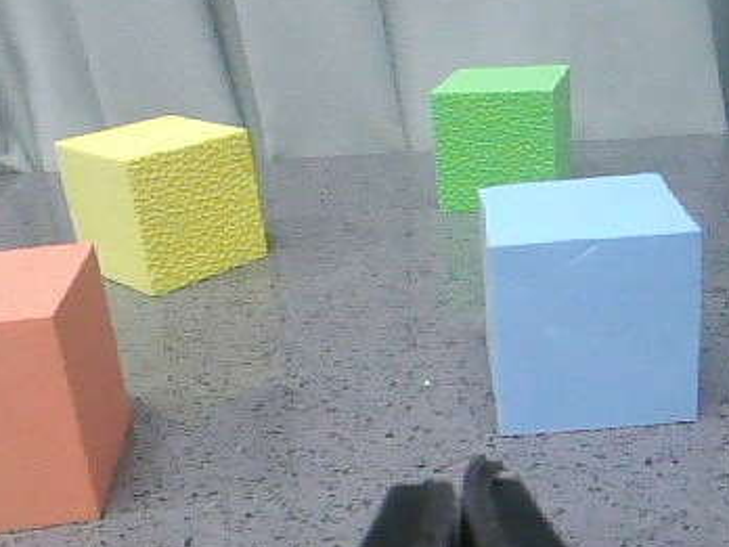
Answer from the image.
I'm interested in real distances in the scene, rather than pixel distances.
From the spot at [587, 122] to the spot at [558, 275] it is 362 mm.
The range from the camera to the spot at [319, 409] is 335 mm.
Measured from the camera, the spot at [587, 122] sits behind the spot at [660, 340] by 335 mm.
The camera sees the spot at [342, 468] at a depth of 300 mm.
Measured in 3D, the distance from the spot at [210, 489] to the spot at [319, 409] is 50 mm.
